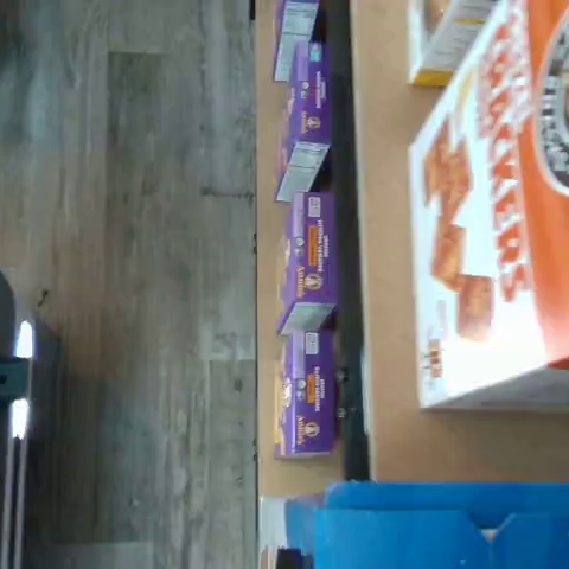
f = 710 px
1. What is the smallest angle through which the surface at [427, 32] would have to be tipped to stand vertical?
0°
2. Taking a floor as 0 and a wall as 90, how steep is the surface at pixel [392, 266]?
0°
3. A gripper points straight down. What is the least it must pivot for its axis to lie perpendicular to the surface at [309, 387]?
2°
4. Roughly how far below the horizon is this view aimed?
73°
